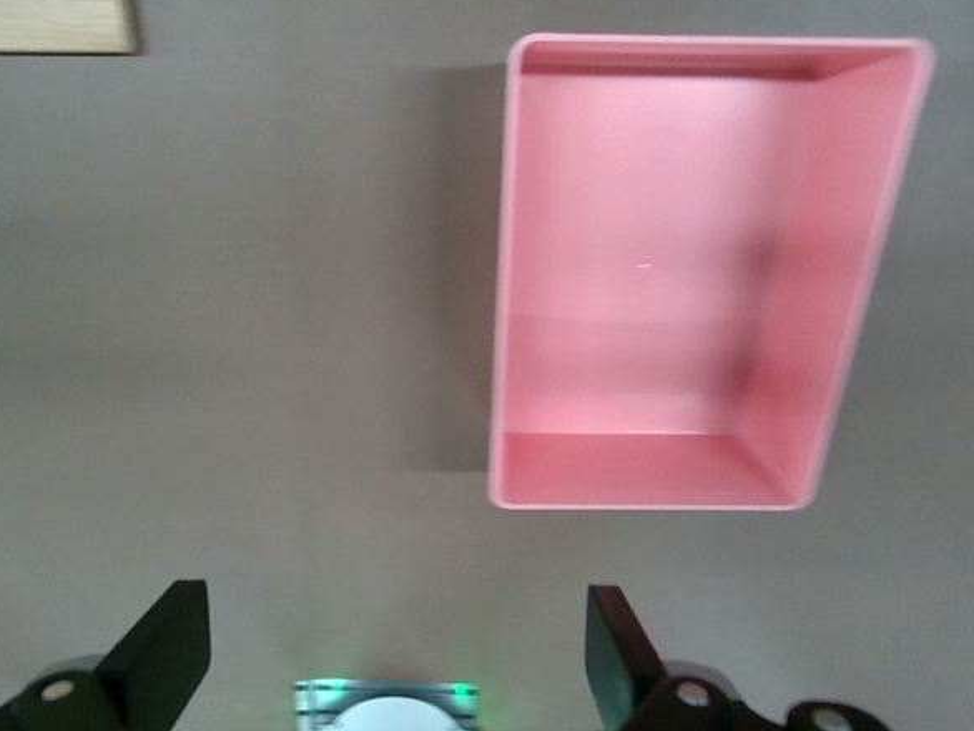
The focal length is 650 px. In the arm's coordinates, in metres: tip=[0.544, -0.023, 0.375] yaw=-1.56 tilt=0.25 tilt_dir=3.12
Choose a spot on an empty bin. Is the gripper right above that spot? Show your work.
Empty bin: pixel (659, 261)
Spot straight below the gripper: (430, 268)
Offset right in the image ≈ 0.182 m
Offset up in the image ≈ 0.005 m
Image right, in the arm's axes = (cos(yaw), sin(yaw)) = (cos(-1.56), sin(-1.56)) = (0.011, -1.000)
Image up, in the arm's axes = (-sin(yaw), cos(yaw)) = (1.000, 0.011)
Move = offset right × image right + offset up × image up = 0.182 × (0.011, -1.000) + 0.005 × (1.000, 0.011) = (0.007, -0.182) m
Target = tip + move = (0.544, -0.023) + (0.007, -0.182) = (0.551, -0.205) m
Distance to move = √(0.007² + (-0.182)²) = 0.182 m
Lined up (within 0.02 m)? 0.182 ≥ 0.02, so no
